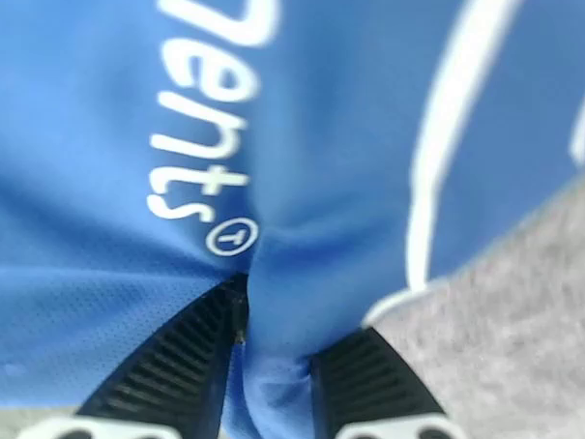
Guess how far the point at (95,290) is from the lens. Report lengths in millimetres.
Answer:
About 119 millimetres.
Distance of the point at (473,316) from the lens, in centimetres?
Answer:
About 14.6 centimetres.
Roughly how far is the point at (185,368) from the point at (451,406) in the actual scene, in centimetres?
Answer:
About 14.4 centimetres.
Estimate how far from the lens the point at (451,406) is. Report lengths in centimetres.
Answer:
About 19.2 centimetres.
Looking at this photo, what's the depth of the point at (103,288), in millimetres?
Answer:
About 120 millimetres.
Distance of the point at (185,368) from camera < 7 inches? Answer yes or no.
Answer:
Yes.
